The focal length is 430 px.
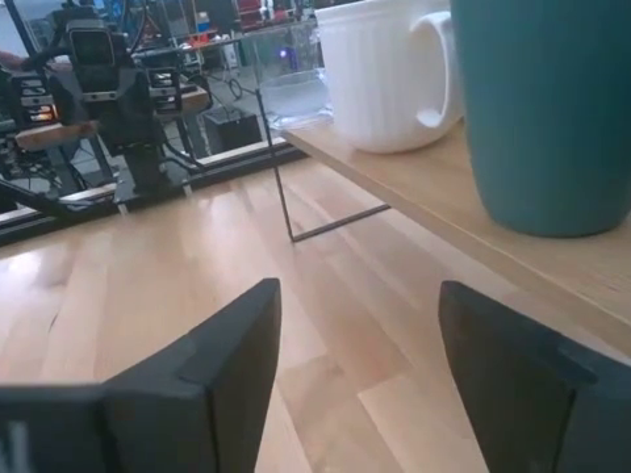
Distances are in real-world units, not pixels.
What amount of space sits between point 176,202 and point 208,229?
14.7 centimetres

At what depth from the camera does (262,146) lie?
2.664 feet

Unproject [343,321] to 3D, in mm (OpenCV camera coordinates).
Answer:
(25, 74, 372)

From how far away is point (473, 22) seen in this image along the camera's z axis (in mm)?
141

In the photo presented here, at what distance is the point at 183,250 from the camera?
0.55m

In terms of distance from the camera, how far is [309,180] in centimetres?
68.8

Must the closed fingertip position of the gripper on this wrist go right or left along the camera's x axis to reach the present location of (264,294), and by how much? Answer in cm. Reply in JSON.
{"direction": "left", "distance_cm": 2.4}

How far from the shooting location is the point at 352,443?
270 millimetres

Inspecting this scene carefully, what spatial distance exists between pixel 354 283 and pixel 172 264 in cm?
23.3

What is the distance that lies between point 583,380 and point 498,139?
11.3cm

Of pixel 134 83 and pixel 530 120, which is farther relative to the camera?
pixel 134 83

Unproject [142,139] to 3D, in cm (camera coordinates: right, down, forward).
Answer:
(-26.2, -14.6, 65.3)

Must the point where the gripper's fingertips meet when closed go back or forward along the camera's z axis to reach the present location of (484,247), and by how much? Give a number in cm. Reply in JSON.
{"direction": "forward", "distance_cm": 6.2}

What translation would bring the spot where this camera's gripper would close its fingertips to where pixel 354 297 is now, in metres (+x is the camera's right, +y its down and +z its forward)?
(0.023, 0.038, 0.289)

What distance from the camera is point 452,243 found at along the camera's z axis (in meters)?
0.19

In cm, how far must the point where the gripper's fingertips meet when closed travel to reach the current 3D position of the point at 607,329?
8.0

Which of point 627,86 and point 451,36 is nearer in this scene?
point 627,86

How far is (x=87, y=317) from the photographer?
0.45m

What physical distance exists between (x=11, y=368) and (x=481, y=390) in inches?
17.80

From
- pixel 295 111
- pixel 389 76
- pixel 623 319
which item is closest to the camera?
pixel 623 319

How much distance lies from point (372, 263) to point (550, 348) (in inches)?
14.70

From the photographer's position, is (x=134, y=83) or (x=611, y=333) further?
(x=134, y=83)

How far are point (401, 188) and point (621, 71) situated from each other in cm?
11.9

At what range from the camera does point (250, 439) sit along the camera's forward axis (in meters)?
0.08

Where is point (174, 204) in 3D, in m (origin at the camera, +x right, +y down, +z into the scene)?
(-0.230, -0.052, 0.702)

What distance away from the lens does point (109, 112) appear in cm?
54.7

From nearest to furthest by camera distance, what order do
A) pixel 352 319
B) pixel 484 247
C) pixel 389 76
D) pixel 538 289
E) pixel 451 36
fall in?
pixel 538 289 < pixel 484 247 < pixel 451 36 < pixel 389 76 < pixel 352 319
